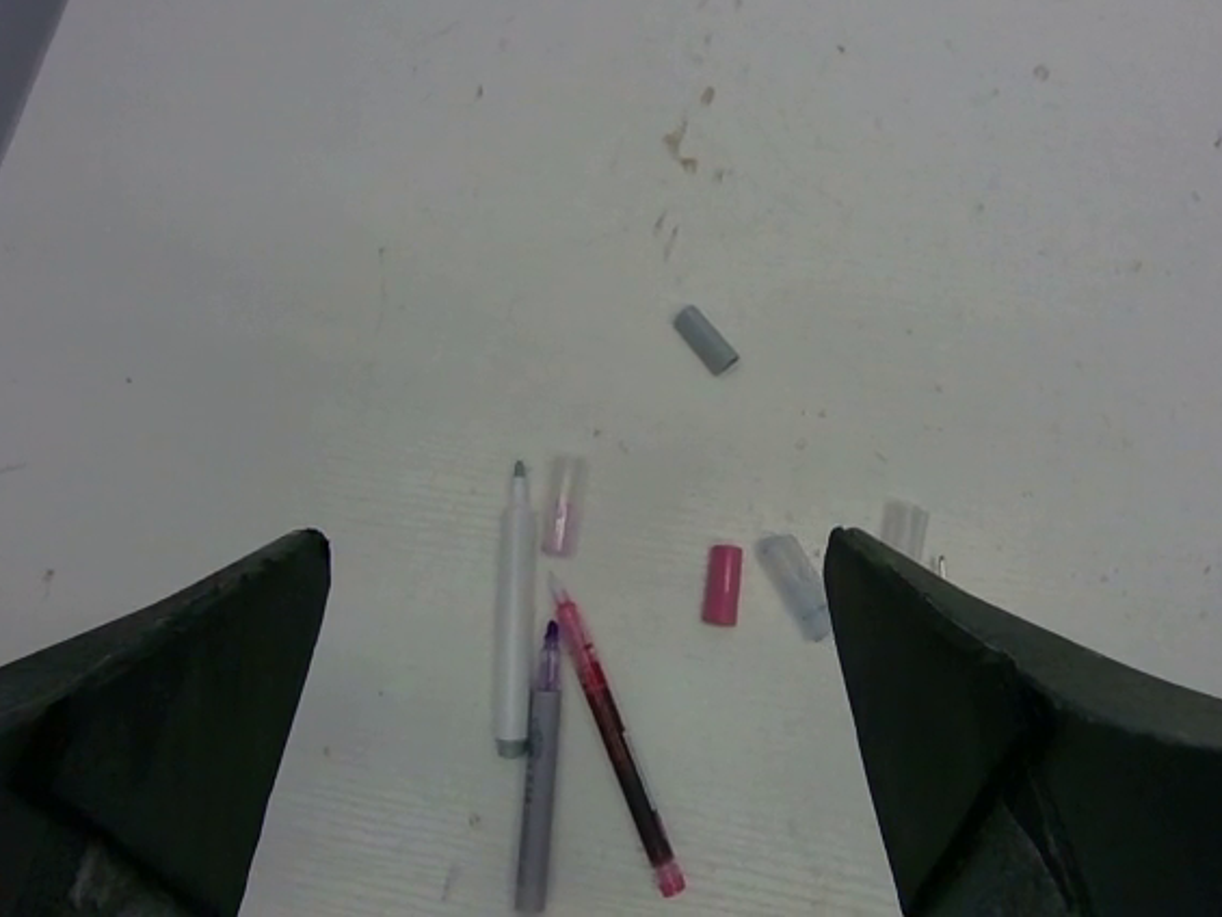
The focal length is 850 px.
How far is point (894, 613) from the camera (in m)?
0.115
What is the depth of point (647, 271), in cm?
36.7
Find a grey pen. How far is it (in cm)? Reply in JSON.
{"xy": [541, 788], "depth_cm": 30.3}
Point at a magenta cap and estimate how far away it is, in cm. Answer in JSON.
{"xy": [723, 585], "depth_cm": 32.8}
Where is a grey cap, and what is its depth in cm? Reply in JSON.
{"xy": [706, 338], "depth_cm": 35.5}
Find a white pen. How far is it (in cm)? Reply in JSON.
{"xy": [513, 615], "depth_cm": 32.0}
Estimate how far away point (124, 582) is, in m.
0.325
